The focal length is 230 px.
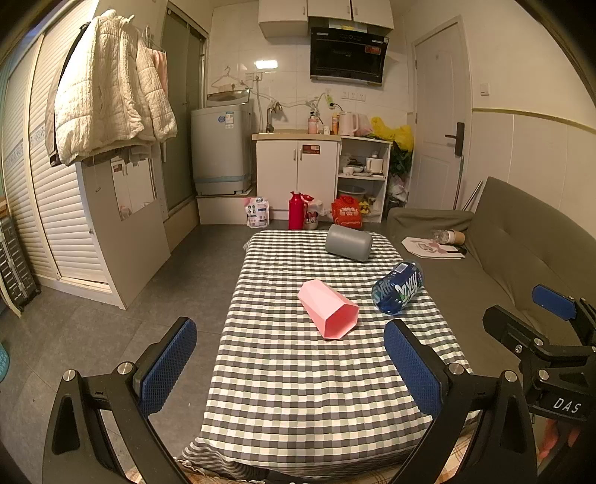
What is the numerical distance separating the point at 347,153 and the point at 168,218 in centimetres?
169.9

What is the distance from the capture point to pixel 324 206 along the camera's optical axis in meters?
2.046

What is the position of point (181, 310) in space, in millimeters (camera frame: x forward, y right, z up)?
(1070, -556, -289)

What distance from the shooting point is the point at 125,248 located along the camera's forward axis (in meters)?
1.032

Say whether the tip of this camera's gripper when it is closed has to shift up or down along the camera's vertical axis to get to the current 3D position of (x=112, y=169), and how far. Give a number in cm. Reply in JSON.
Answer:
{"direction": "up", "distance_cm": 46.5}

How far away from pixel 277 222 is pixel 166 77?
5.087 feet

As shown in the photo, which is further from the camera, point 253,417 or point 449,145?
point 449,145

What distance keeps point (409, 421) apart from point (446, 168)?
6.048 feet

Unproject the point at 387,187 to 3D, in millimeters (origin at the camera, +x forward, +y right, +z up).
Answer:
(2123, 998, 684)

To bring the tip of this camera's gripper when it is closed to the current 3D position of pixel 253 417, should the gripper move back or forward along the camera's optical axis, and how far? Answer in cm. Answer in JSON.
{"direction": "forward", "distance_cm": 9.3}

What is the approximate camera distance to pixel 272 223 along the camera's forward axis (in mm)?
2084

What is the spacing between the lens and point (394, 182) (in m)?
2.086

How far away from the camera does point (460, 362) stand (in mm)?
262

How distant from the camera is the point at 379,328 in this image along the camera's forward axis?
0.352m

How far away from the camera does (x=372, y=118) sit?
6.323 ft

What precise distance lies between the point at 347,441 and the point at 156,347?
0.798 feet

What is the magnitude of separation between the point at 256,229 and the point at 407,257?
4.310 ft

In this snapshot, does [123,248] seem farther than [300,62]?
No

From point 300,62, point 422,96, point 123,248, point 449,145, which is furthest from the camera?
point 300,62

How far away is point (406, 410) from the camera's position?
217 millimetres

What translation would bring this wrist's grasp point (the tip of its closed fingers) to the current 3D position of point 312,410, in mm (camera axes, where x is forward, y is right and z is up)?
(104, 28, -156)

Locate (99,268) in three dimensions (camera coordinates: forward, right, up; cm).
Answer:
(93.5, -103.9, -7.5)

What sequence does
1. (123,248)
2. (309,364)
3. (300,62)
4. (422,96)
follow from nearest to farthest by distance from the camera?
(309,364) < (123,248) < (422,96) < (300,62)

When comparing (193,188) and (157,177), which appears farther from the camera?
(193,188)

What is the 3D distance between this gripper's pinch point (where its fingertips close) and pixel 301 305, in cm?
28.3

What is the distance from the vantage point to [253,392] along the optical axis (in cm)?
25.6

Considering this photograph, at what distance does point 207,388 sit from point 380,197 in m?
2.120
